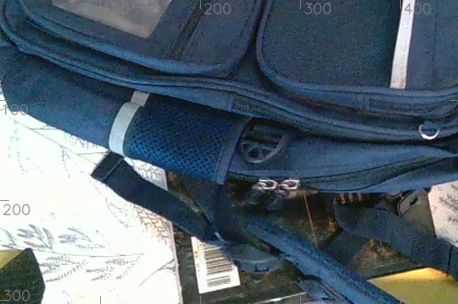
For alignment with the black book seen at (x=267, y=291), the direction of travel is right.
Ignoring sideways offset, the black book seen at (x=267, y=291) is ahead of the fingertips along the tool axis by 15.1 centimeters.
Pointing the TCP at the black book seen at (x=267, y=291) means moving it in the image down.
